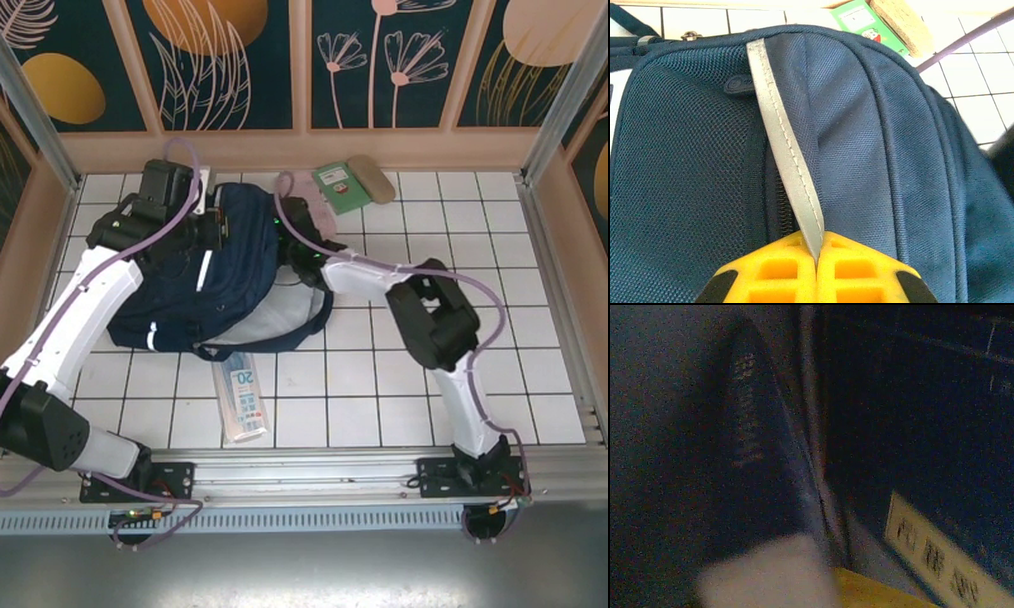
For a student exercise: find the displacement, in the gripper frame, from the fingertips to the blue book at x=938, y=417. (in mm) Leave out the unit. Use signs: + is right and up and forward.

(50, 28, 54)

